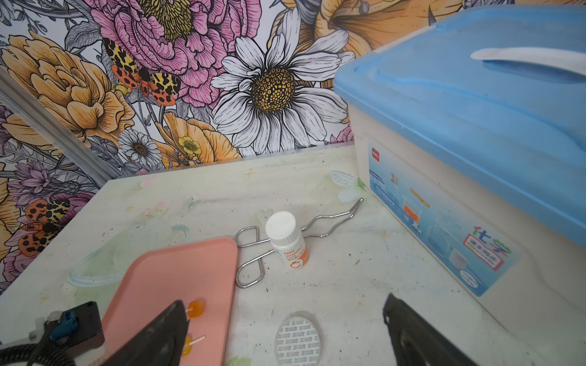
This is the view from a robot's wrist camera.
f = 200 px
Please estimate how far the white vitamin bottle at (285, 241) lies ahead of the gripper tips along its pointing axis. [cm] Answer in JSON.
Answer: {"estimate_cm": 14.1}
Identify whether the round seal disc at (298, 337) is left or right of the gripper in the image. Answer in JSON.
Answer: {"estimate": "right"}
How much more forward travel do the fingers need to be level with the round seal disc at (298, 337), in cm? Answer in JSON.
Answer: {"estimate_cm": 8.7}
